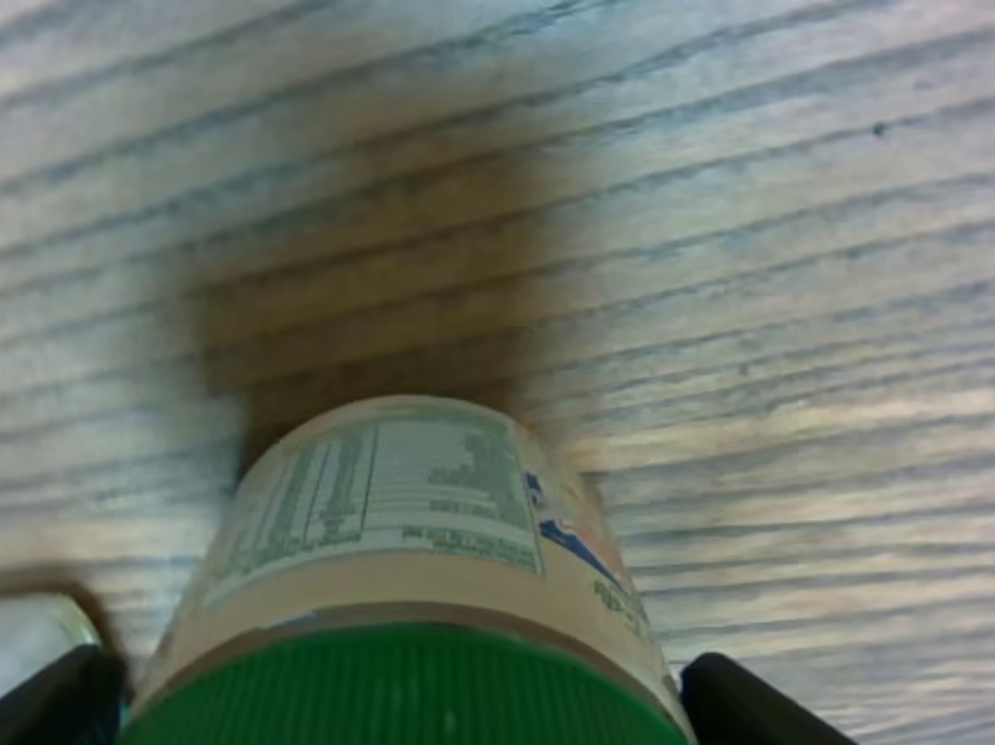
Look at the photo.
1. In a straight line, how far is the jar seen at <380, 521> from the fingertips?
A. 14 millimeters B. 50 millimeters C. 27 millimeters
C
